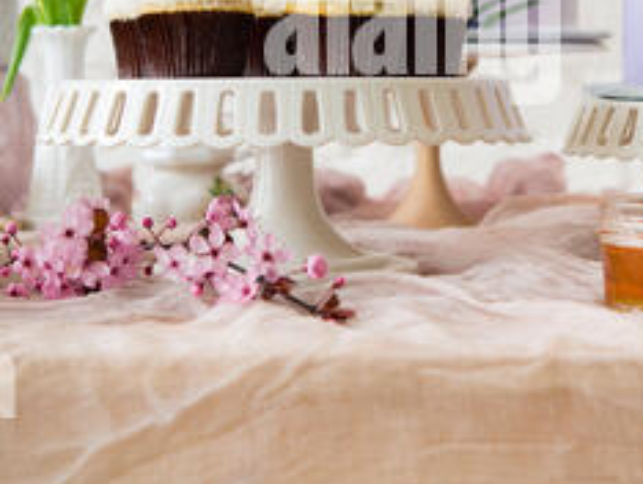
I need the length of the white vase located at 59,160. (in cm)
It comes to about 12.5 centimetres.
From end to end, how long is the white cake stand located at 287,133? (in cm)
Somewhere around 24.5 centimetres.
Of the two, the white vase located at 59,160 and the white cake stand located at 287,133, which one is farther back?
The white vase, it's more distant.
